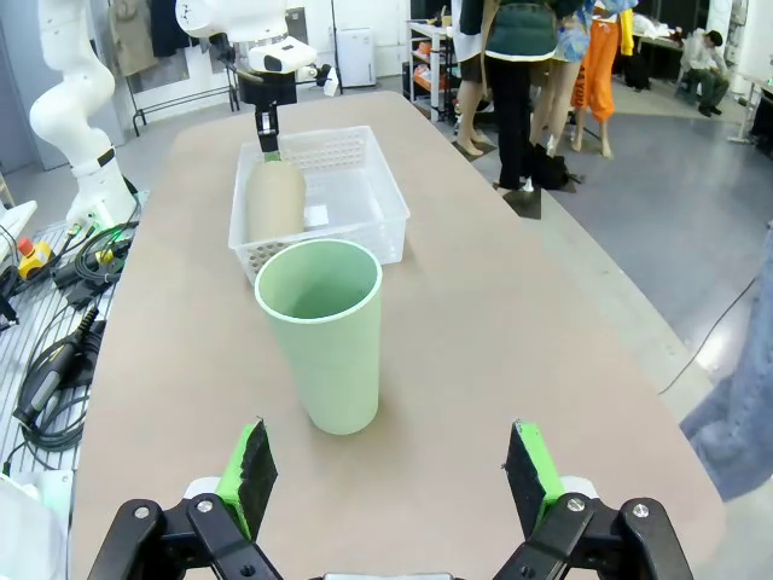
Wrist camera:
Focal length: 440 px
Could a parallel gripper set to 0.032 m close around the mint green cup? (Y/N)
N.
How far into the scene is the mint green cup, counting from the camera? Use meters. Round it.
0.34 m.
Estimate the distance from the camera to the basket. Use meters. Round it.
0.66 m.
